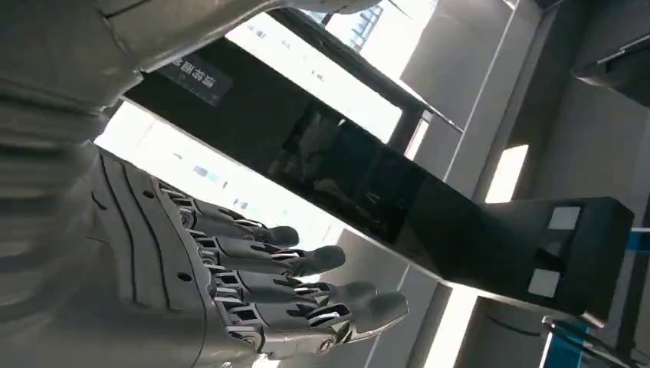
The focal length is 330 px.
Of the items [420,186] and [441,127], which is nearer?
[420,186]

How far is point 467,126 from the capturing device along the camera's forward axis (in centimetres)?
323.7

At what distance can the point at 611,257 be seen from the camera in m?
0.41

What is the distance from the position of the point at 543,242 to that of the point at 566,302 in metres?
0.09

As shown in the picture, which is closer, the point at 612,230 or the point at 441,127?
the point at 612,230

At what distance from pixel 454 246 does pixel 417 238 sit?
0.249 ft

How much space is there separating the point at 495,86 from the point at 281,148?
353.5 centimetres

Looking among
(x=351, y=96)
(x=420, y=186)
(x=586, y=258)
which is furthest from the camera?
(x=351, y=96)

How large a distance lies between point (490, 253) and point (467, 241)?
56 millimetres

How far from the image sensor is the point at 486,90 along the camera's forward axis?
333.6 cm

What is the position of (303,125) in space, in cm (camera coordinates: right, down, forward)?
(-3.4, -9.2, 49.9)

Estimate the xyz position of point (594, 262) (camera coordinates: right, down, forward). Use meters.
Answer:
(0.327, 0.093, 0.400)

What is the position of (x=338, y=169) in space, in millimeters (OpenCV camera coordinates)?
(19, -27, 513)

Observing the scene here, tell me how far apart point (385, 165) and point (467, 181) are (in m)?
2.90

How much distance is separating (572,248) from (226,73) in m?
0.52

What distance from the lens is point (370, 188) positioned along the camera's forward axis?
529 mm

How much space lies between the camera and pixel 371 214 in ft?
1.73

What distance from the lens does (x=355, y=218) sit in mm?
518

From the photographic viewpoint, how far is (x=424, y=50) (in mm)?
3282

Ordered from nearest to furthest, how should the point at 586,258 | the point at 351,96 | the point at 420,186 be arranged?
1. the point at 586,258
2. the point at 420,186
3. the point at 351,96

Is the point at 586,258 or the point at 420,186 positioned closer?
the point at 586,258

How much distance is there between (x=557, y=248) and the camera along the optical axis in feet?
1.45

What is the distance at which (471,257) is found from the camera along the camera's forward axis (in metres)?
0.56
